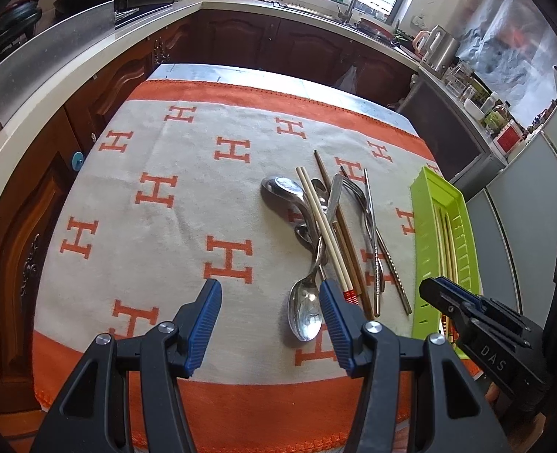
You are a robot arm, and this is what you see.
> is the orange-and-grey cloth at (166, 218) further away than 40 centimeters from cam
True or false?
False
> Let me check the distance from the orange-and-grey cloth at (166, 218) to the spot at (271, 415). (Unit: centimetres)
Approx. 21.9 centimeters
> Estimate depth: the spot at (271, 203). (Unit: centimetres)
Approx. 25.8 centimeters
> What distance separates the spot at (442, 158) from the camera (centimetres)?
Approx. 72.8 centimeters
> Tell me the distance from the viewpoint to the spot at (271, 415). (Unit: centimetres)
Approx. 15.2 centimeters
> Tell me how far it is between the spot at (362, 348) and the spot at (442, 158). (Unit: centimetres)
Approx. 97.6 centimeters
